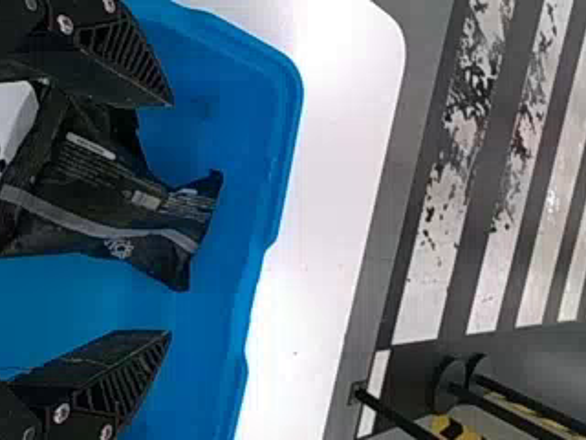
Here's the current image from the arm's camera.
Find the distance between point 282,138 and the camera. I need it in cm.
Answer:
Roughly 25.7cm.
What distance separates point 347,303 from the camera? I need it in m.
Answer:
Roughly 0.438m.
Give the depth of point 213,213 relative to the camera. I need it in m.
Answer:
Roughly 0.284m.
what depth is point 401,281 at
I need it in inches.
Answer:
Roughly 70.4in.
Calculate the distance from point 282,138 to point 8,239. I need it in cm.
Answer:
Roughly 15.8cm.
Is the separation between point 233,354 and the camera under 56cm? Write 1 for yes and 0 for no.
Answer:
1
